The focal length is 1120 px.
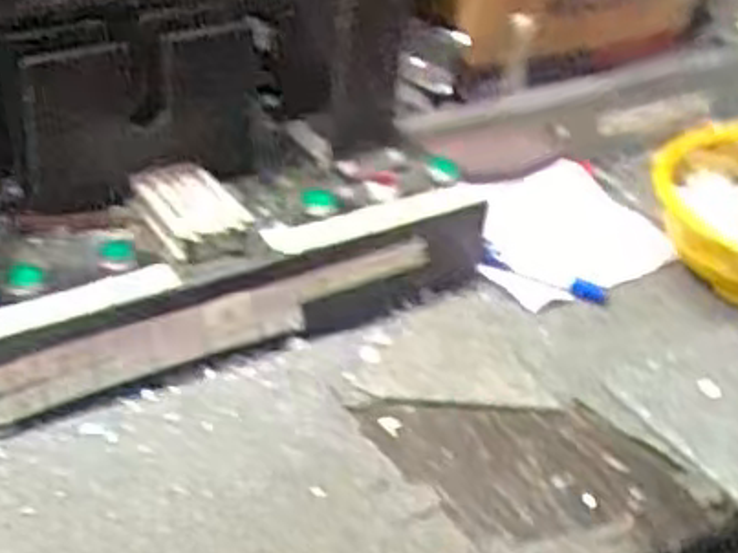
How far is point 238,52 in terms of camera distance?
3.468 feet

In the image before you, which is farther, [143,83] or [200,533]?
[143,83]

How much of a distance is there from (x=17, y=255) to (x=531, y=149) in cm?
57.1

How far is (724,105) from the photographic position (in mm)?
1278

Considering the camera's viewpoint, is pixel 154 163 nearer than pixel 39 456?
No

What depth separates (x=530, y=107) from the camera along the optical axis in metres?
1.15

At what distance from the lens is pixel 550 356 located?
941 mm

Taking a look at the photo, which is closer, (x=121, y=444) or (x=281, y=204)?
(x=121, y=444)

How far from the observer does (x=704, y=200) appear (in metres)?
1.11

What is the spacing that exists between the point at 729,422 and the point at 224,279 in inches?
16.08

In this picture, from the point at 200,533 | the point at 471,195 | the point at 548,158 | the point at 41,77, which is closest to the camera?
the point at 200,533

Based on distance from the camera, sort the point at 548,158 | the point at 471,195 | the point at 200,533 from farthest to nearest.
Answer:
the point at 548,158
the point at 471,195
the point at 200,533

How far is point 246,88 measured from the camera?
3.624 feet

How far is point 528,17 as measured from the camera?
1176 millimetres

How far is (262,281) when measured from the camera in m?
0.87

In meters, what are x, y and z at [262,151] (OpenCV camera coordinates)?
(-0.092, -0.108, 0.974)

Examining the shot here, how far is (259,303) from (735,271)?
0.44 metres

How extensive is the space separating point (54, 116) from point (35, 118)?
0.01 meters

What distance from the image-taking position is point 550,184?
1.15 metres

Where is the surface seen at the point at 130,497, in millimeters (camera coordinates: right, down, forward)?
(-162, 150, 751)

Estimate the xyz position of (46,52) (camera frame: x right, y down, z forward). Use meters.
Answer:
(-0.240, -0.166, 0.840)

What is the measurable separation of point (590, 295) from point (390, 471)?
0.32 m

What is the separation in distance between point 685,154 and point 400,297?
1.121ft
